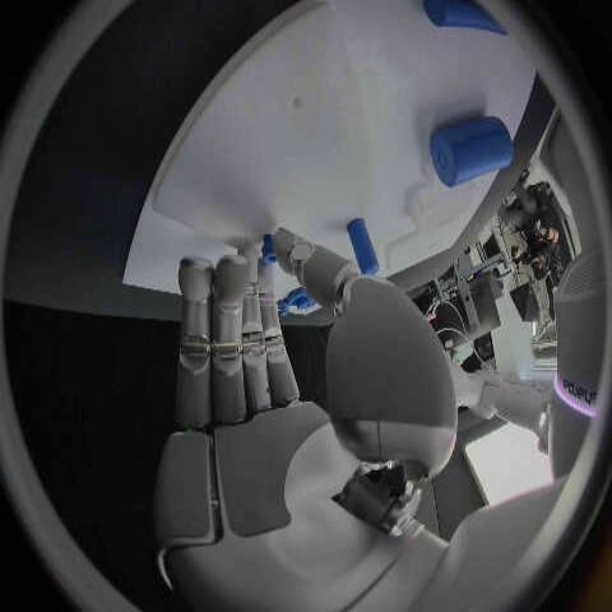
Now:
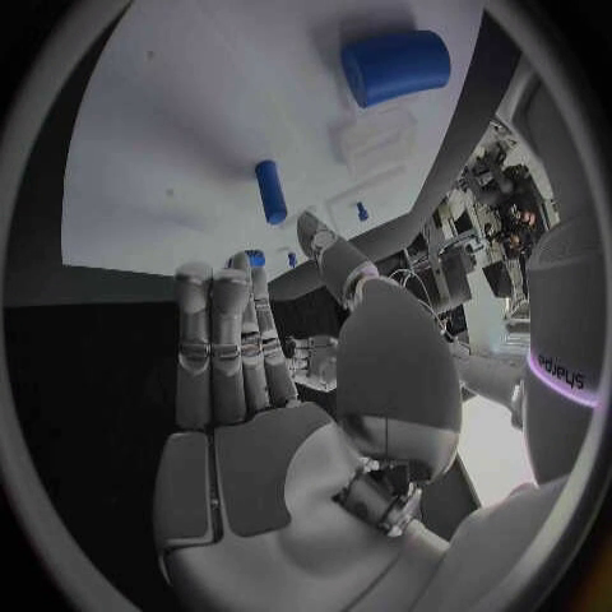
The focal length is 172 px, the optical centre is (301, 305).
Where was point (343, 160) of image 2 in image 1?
[410, 214]
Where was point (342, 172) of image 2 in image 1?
[406, 223]
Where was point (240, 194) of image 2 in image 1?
[324, 239]
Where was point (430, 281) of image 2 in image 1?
[459, 308]
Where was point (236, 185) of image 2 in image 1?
[324, 232]
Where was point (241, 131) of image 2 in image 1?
[344, 189]
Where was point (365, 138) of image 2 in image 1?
[430, 197]
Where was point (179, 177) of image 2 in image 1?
[278, 220]
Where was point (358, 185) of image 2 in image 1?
[414, 231]
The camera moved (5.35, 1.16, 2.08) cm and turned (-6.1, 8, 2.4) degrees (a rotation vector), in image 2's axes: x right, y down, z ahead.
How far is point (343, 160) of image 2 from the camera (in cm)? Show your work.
Same point in image 1: (410, 214)
Lens distortion: too large to triangulate
Estimated depth ~ 14.3 cm
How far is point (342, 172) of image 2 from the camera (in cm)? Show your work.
Same point in image 1: (406, 223)
Lens distortion: too large to triangulate
Estimated depth ~ 15.9 cm
